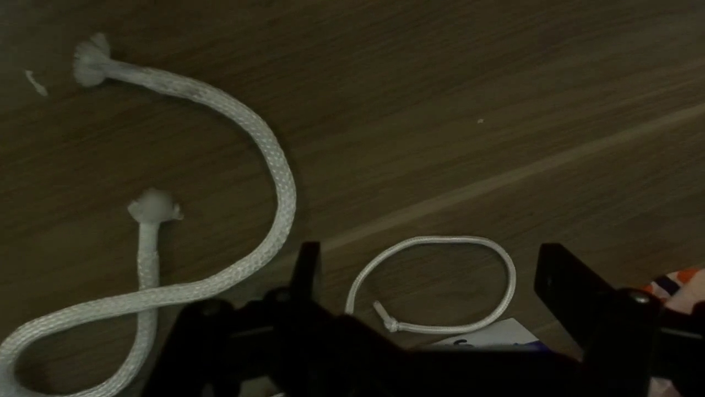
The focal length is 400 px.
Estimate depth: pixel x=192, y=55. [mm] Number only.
270
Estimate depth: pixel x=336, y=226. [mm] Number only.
321
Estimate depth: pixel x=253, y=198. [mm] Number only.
301
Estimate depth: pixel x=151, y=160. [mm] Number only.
280
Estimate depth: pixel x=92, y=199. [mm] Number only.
281
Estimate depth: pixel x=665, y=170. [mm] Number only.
373
